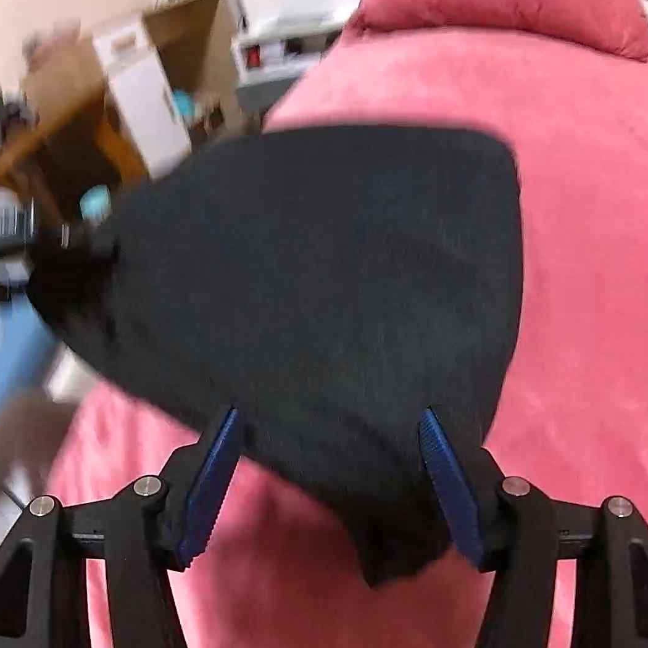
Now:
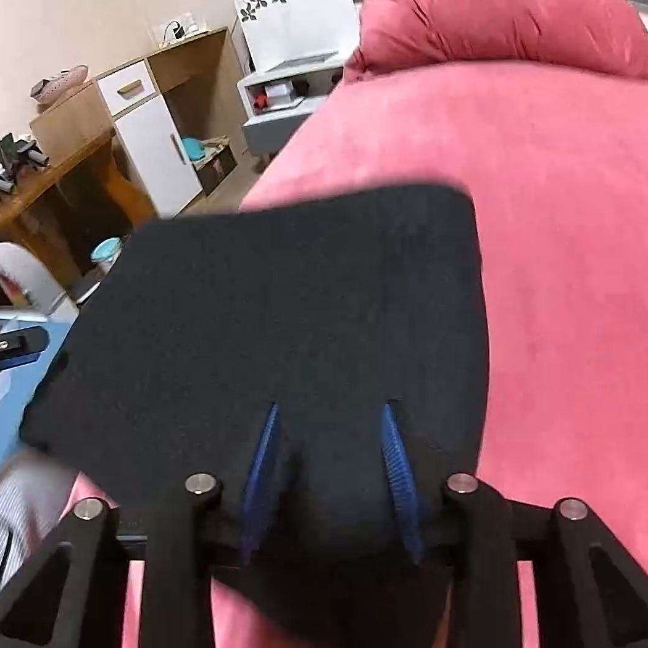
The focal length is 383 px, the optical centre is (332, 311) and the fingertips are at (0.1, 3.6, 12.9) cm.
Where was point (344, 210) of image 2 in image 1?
[370, 151]
